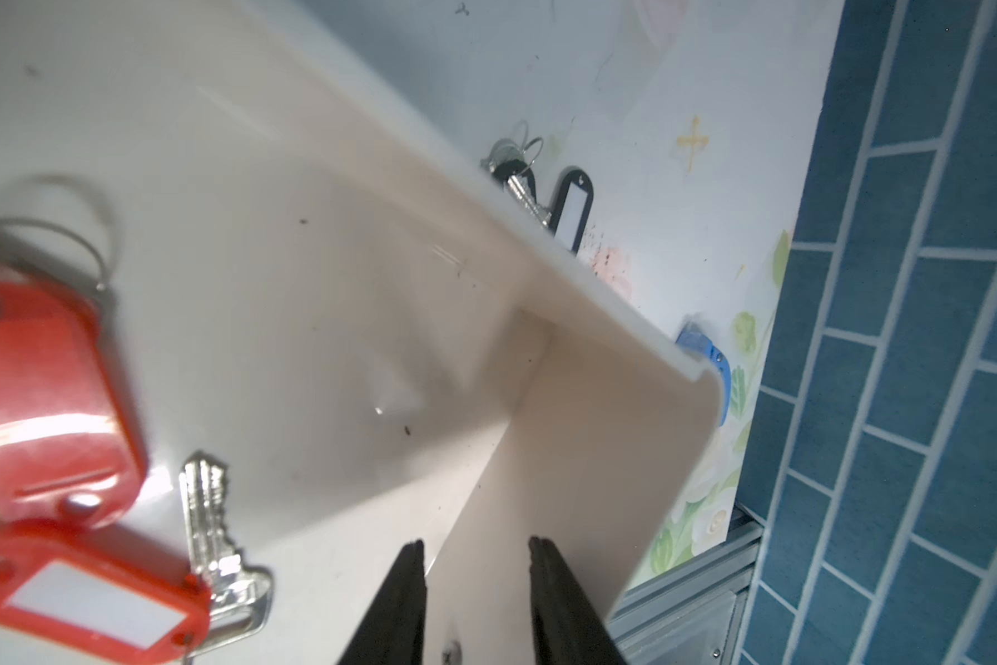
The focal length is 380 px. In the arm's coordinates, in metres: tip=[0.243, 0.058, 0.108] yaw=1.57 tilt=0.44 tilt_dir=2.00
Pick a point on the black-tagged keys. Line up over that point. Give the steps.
Black-tagged keys: pixel (570, 207)
Going straight down, the gripper lands at: (392, 398)
Offset right in the picture ≈ 0.095 m
Offset up in the picture ≈ 0.084 m
Picture right, in the arm's axes = (cos(yaw), sin(yaw)) = (cos(1.57), sin(1.57)) = (0.001, 1.000)
Picture up, in the arm's axes = (-sin(yaw), cos(yaw)) = (-1.000, 0.001)
Move = offset right × picture right + offset up × picture up = 0.095 × (0.001, 1.000) + 0.084 × (-1.000, 0.001) = (-0.084, 0.095) m
Goal = tip + move = (0.243, 0.058) + (-0.084, 0.095) = (0.159, 0.153) m
Distance to move = √((-0.084)² + 0.095²) = 0.127 m
Lined up already (within 0.02 m)? 0.127 ≥ 0.02, so no
